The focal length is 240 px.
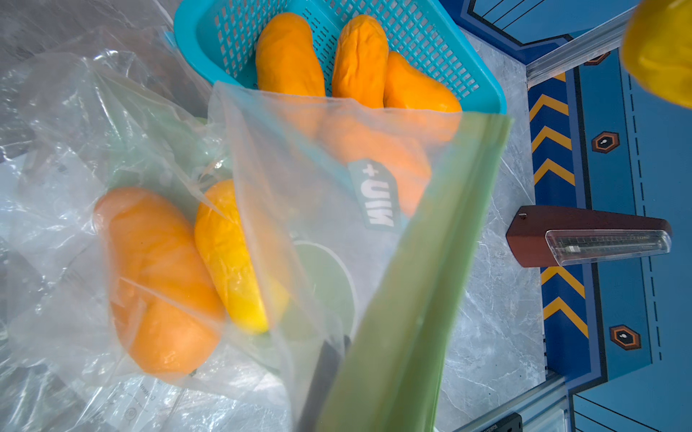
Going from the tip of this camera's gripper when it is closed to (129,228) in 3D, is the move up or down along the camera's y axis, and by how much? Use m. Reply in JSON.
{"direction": "up", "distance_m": 0.038}

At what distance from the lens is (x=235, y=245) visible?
178 mm

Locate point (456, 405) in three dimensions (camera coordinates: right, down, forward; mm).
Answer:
(203, 311, 415)

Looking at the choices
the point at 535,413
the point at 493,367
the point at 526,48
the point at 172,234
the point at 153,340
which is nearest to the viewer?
the point at 153,340

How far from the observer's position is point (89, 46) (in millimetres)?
222

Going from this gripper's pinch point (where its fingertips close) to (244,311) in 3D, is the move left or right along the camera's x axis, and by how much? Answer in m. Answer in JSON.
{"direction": "left", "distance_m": 0.070}

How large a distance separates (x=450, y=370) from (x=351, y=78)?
0.457 m

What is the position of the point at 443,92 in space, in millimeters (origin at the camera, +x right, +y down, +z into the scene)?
(150, -159, 345)

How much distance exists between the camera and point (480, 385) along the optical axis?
0.447m

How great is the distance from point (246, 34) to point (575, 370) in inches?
35.37

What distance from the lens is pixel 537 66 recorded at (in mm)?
641

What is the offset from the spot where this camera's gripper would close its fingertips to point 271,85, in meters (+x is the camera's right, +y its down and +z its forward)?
(-0.067, -0.168, 0.146)

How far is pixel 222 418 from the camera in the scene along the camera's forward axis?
25.3cm

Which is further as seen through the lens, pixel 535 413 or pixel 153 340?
pixel 535 413

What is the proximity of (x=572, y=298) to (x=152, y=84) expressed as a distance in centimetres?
88.4

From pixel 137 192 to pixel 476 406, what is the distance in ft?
1.936

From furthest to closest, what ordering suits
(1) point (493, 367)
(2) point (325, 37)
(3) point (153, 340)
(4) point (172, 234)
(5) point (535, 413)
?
(5) point (535, 413) > (1) point (493, 367) > (2) point (325, 37) > (4) point (172, 234) > (3) point (153, 340)

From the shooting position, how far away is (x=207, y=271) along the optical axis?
18.9 centimetres

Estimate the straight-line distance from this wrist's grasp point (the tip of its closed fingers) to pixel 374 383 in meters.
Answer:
0.201

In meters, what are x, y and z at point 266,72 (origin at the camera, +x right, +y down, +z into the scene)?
(-0.073, -0.131, 0.244)

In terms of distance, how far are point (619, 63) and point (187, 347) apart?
89.9cm

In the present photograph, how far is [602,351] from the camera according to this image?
534 mm

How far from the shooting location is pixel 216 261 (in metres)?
0.177

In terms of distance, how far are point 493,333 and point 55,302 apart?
2.054 feet

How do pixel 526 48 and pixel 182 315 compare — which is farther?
pixel 526 48

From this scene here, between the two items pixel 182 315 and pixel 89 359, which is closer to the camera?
pixel 182 315
